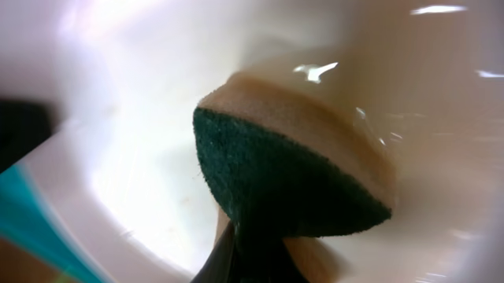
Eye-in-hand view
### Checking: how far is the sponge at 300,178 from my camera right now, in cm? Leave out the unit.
7.2

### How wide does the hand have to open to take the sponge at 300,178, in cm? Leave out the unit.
5.0

